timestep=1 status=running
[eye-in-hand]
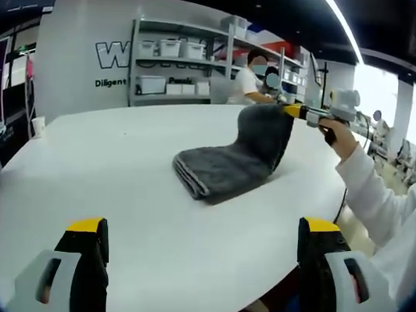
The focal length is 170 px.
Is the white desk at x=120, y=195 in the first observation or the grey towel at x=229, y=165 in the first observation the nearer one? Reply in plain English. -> Of the white desk at x=120, y=195 in the first observation and the grey towel at x=229, y=165 in the first observation, the one in front from the camera's view is the white desk.
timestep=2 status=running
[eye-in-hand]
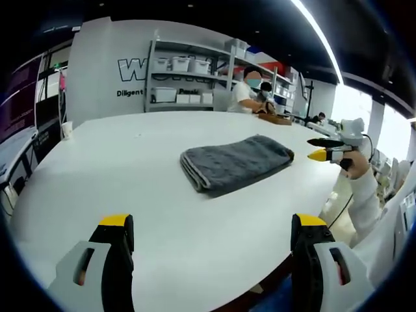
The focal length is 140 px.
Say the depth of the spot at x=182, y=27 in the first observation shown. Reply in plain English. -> The range from the camera to the spot at x=182, y=27 in the first observation shown is 1.96m.
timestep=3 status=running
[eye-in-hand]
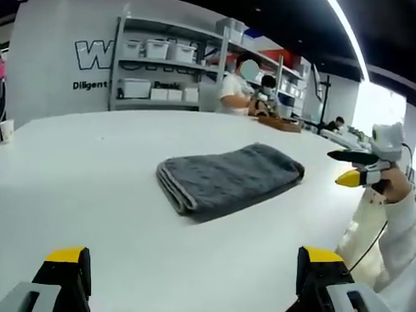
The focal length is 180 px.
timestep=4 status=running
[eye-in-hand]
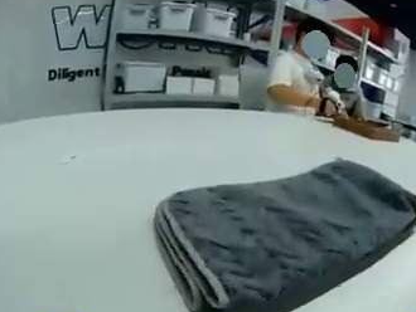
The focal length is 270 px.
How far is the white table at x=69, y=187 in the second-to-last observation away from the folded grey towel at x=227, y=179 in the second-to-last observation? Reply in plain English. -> Straight-line distance, the white table at x=69, y=187 in the second-to-last observation to the folded grey towel at x=227, y=179 in the second-to-last observation: 0.30m.
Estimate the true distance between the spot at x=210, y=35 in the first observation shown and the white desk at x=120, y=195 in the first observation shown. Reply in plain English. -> Straight-line distance, the spot at x=210, y=35 in the first observation shown to the white desk at x=120, y=195 in the first observation shown: 3.05m.
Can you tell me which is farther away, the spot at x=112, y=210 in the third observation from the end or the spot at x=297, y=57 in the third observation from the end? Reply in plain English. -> Checking the spot at x=112, y=210 in the third observation from the end against the spot at x=297, y=57 in the third observation from the end, the farther from the camera turns out to be the spot at x=297, y=57 in the third observation from the end.
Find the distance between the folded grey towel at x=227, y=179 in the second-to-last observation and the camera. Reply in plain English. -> As far as I can tell, the folded grey towel at x=227, y=179 in the second-to-last observation is 0.33m from the camera.
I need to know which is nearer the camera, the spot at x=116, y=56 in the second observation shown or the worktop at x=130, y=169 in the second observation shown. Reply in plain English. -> Between the spot at x=116, y=56 in the second observation shown and the worktop at x=130, y=169 in the second observation shown, the one more in the foreground is the worktop at x=130, y=169 in the second observation shown.
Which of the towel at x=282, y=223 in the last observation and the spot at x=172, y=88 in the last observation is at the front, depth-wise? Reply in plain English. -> In the depth comparison of the towel at x=282, y=223 in the last observation and the spot at x=172, y=88 in the last observation, the closer one is the towel at x=282, y=223 in the last observation.
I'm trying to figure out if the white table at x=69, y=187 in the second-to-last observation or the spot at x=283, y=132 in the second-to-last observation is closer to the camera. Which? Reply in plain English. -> In the comparison between the white table at x=69, y=187 in the second-to-last observation and the spot at x=283, y=132 in the second-to-last observation, the closer to the camera is the white table at x=69, y=187 in the second-to-last observation.
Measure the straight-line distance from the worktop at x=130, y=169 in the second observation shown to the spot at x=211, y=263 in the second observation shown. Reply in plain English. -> The actual distance between the worktop at x=130, y=169 in the second observation shown and the spot at x=211, y=263 in the second observation shown is close to 0.28m.
